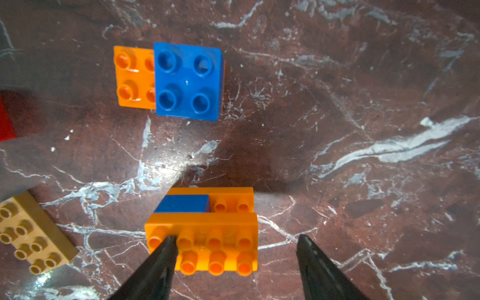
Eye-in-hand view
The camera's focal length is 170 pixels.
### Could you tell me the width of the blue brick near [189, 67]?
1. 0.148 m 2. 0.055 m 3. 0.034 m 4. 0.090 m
3

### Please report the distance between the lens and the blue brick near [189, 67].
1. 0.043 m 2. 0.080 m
2

